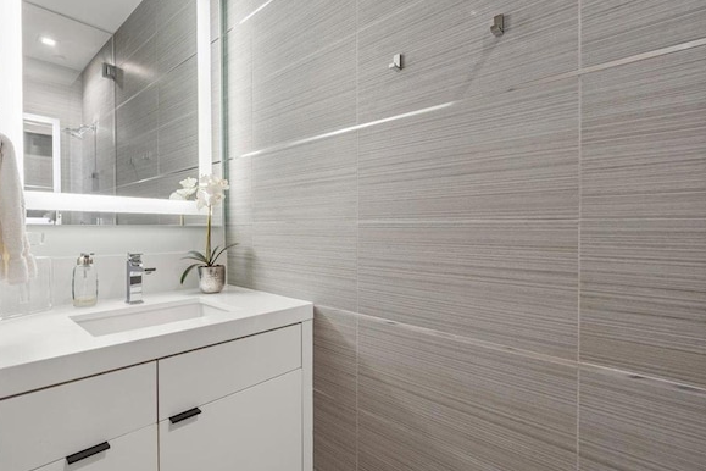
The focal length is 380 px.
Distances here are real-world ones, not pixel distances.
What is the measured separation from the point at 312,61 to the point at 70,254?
1.01 metres

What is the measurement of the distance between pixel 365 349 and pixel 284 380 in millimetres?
264

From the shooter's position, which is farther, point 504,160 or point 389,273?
point 389,273

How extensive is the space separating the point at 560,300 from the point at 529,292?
0.06 m

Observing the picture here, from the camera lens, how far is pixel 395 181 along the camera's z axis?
1.05 m

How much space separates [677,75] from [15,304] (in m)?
1.58

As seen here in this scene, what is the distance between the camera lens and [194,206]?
5.07ft

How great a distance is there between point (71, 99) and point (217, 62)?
606mm

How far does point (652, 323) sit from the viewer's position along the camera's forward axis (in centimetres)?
68

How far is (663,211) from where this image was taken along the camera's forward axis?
26.1 inches

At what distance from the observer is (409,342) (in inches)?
40.7

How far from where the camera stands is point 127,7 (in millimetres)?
1366

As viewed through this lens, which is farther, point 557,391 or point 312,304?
point 312,304

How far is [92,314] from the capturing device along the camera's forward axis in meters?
1.10

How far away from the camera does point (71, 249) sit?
123 cm

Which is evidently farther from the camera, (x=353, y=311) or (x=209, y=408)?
(x=353, y=311)

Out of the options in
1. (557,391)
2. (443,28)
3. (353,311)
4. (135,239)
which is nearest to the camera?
(557,391)

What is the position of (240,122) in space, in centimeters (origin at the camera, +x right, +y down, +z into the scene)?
(-46, -46, 156)

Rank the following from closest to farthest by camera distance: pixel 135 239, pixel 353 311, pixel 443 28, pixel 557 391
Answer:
1. pixel 557 391
2. pixel 443 28
3. pixel 353 311
4. pixel 135 239

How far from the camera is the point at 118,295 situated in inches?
52.5

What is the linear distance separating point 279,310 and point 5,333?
0.65 meters

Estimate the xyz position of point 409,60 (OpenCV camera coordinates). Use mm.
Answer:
(146, -458, 1008)

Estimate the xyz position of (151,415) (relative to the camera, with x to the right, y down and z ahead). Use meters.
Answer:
(-0.46, 0.41, 0.86)
